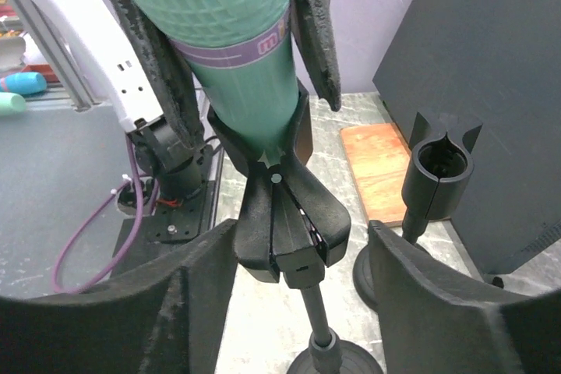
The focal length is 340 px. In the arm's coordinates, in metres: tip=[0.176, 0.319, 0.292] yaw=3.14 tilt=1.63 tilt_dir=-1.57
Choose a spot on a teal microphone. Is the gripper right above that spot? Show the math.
Teal microphone: at (230, 34)
Going straight down, the gripper lands at: (302, 227)
Gap right in the image ~ -0.015 m
Gap up in the image ~ -0.005 m (measured in the arm's xy plane; from this camera angle, the point appears above the landing spot)
Image right, in the arm's axes = (cos(yaw), sin(yaw)) = (cos(3.14), sin(3.14)) = (-1.000, 0.002)
Image up, in the arm's axes = (-sin(yaw), cos(yaw)) = (-0.002, -1.000)
Move = gap right * image right + gap up * image up = -0.015 * (-1.000, 0.002) + (-0.005) * (-0.002, -1.000) = (0.015, 0.005) m
New position = tip + move = (0.176, 0.319) + (0.015, 0.005) = (0.191, 0.324) m
Distance to move = sqrt(0.015**2 + 0.005**2) = 0.016 m
Lined up (within 0.02 m)? 0.016 < 0.02, so yes
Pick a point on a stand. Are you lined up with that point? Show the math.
Stand: at (446, 132)
Going straight down, the gripper lands at: (302, 227)
Gap right in the image ~ 0.108 m
Gap up in the image ~ 0.121 m
Image right, in the arm's axes = (cos(yaw), sin(yaw)) = (cos(3.14), sin(3.14)) = (-1.000, 0.002)
Image up, in the arm's axes = (-sin(yaw), cos(yaw)) = (-0.002, -1.000)
Move = gap right * image right + gap up * image up = 0.108 * (-1.000, 0.002) + 0.121 * (-0.002, -1.000) = (-0.108, -0.121) m
New position = tip + move = (0.176, 0.319) + (-0.108, -0.121) = (0.068, 0.198) m
Distance to move = sqrt((-0.108)**2 + (-0.121)**2) = 0.162 m
Lined up (within 0.02 m)? 0.162 >= 0.02, so no
